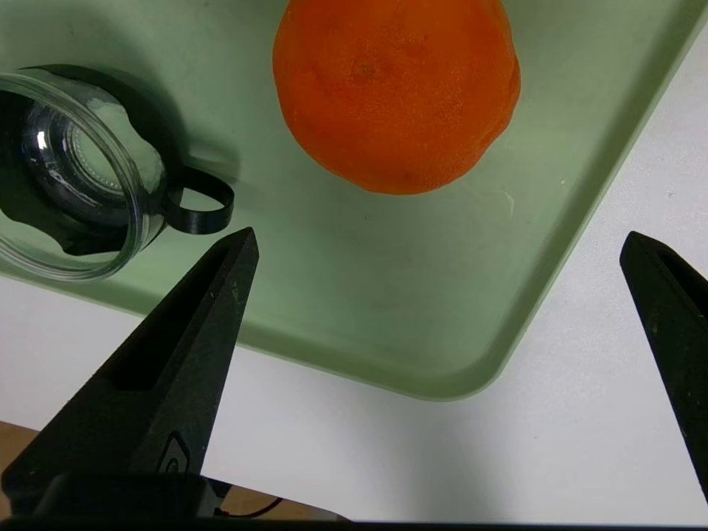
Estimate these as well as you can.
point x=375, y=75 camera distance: 0.117 m
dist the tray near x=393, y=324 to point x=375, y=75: 0.149 m
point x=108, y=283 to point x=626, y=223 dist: 0.255 m
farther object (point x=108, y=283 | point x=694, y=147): point x=108, y=283
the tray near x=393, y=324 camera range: 0.243 m
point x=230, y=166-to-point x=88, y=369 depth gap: 0.082 m
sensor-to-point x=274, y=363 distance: 0.271 m
